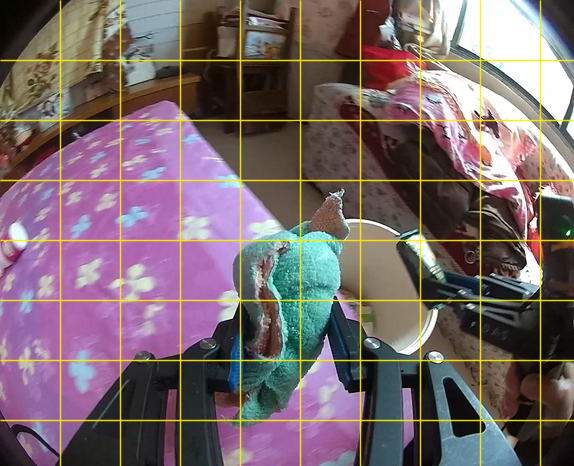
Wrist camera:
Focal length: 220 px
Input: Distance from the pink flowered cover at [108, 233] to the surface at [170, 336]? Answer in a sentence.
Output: In the real scene, the surface at [170, 336] and the pink flowered cover at [108, 233] are separated by 0.165 meters, point to point.
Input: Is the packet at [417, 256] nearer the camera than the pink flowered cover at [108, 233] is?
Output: Yes
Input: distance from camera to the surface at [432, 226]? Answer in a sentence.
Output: Measured from the camera, the surface at [432, 226] is 0.513 meters away.
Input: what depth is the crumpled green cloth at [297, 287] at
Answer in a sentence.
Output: The camera is separated from the crumpled green cloth at [297, 287] by 0.093 meters.
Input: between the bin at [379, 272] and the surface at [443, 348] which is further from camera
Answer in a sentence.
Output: Of the bin at [379, 272] and the surface at [443, 348], the camera is farther from the surface at [443, 348].
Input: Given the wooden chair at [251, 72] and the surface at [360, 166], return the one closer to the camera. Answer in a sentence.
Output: The wooden chair at [251, 72] and the surface at [360, 166] differ in depth, and the closer of them is the surface at [360, 166].
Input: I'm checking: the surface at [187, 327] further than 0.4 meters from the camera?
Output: No
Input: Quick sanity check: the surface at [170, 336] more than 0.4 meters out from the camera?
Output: No
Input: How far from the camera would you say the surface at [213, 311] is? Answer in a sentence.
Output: Measured from the camera, the surface at [213, 311] is 0.188 meters away.
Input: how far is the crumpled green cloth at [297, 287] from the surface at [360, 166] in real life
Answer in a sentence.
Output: The crumpled green cloth at [297, 287] lies at a distance from the surface at [360, 166] of about 0.719 meters.
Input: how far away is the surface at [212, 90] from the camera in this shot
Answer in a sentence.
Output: In this image, the depth of the surface at [212, 90] is roughly 1.233 meters.
